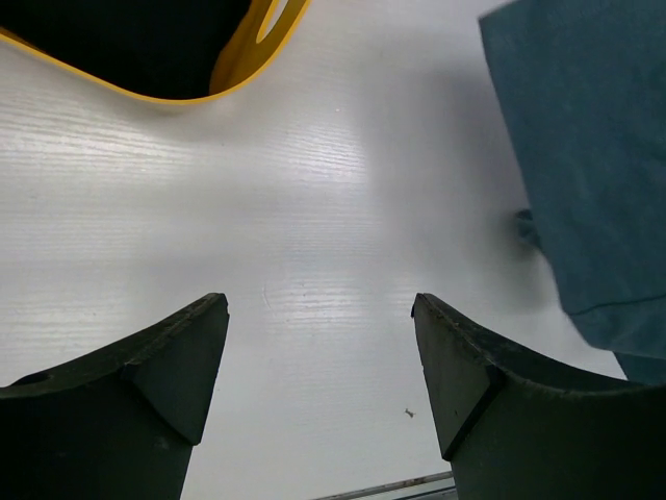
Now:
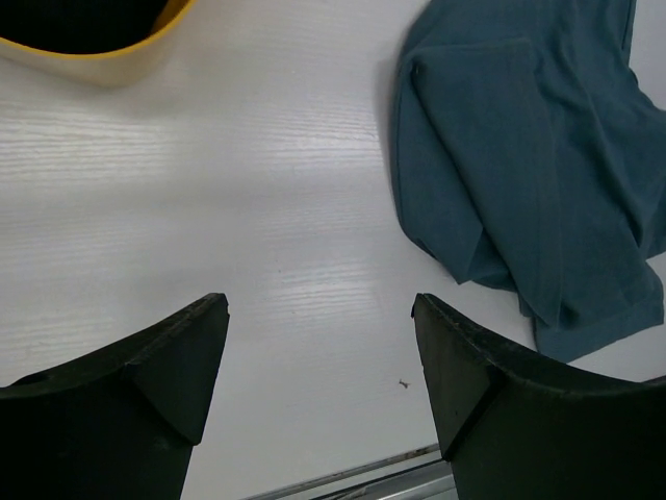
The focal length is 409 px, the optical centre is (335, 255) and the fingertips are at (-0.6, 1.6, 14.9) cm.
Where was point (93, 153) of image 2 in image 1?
[145, 171]
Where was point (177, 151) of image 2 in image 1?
[220, 174]
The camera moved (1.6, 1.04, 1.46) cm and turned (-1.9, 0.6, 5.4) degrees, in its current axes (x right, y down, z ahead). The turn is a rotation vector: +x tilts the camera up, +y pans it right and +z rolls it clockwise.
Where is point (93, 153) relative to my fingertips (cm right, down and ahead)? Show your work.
Same point in image 1: (145, 171)
Lens distortion: small
Corrected for the turn = (145, 171) rotated by (1.9, -0.6, -5.4) degrees = (131, 175)
Disparity in x = 131 - 93 = 38 px
Pixels from centre = 131 - 335 = -204 px
Depth = (focal length × move right - pixels from centre × move ahead) / disparity = (409 × 1.6 - (-204) × 1.46) / 38 = (654.4 - (-297.84)) / 38 = 952.24 / 38 = 25.1 cm
Right of the camera ≈ -15.1 cm
Down from the camera ≈ -6.4 cm
Offset = (right, down, depth) - fingertips = (-15.1, -6.4, 25.1) - (-0.6, 1.6, 14.9) = (-14.5, -8.0, 10.2) cm
Would closing now pinch that exact spot? no
